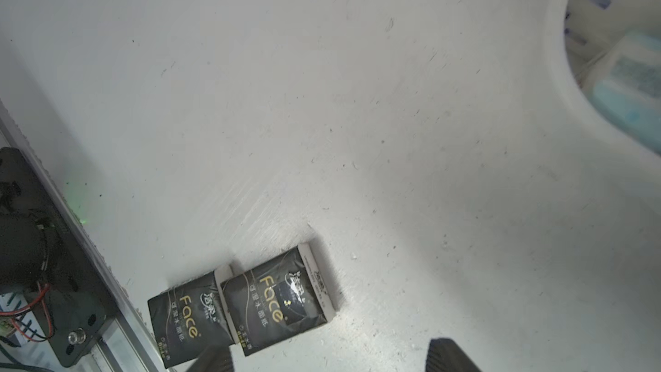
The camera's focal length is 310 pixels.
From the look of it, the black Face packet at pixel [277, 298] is 181 millimeters from the camera.
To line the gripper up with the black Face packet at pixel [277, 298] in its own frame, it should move 21 millimeters to the left and 55 millimeters down.
